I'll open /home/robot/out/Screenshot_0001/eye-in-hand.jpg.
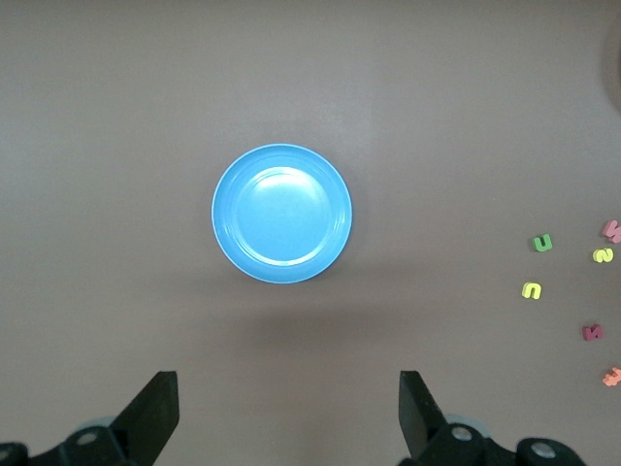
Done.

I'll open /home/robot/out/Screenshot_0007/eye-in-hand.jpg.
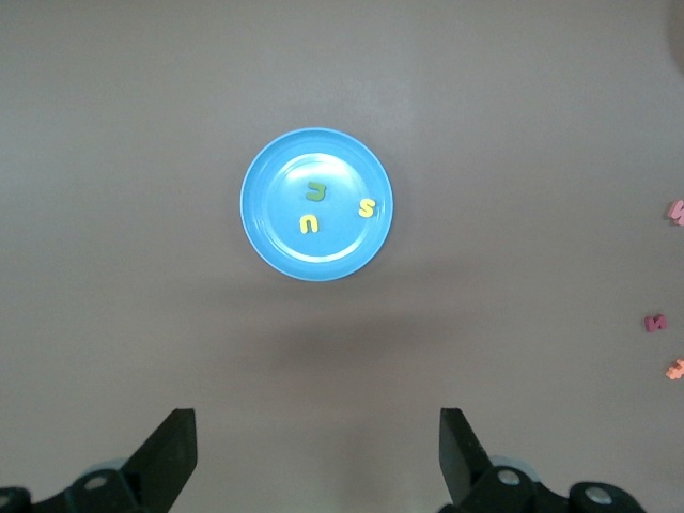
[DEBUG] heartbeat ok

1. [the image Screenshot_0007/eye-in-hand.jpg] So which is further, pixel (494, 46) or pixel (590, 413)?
My answer is pixel (590, 413).
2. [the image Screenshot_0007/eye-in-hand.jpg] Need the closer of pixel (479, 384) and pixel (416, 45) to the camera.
Pixel (416, 45), by the look of it.
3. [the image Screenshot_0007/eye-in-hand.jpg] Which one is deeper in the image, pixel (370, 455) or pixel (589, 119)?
Pixel (370, 455), it's more distant.
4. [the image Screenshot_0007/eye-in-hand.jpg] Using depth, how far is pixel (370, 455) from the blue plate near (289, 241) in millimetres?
Close to 348 millimetres.
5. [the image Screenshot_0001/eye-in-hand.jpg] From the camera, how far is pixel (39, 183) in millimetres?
It's roughly 545 millimetres from the lens.
